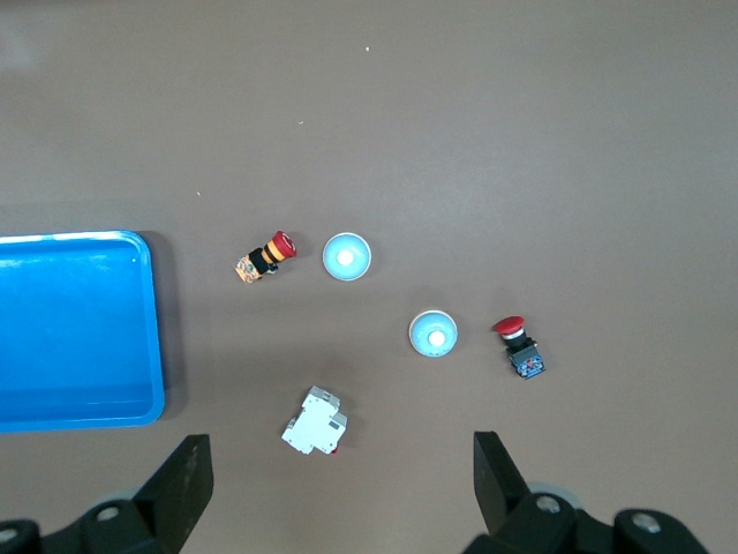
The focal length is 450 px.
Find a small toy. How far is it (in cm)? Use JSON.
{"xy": [260, 262], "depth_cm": 57.7}
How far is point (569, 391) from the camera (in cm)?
61.3
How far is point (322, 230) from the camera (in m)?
0.600
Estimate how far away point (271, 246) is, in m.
0.572
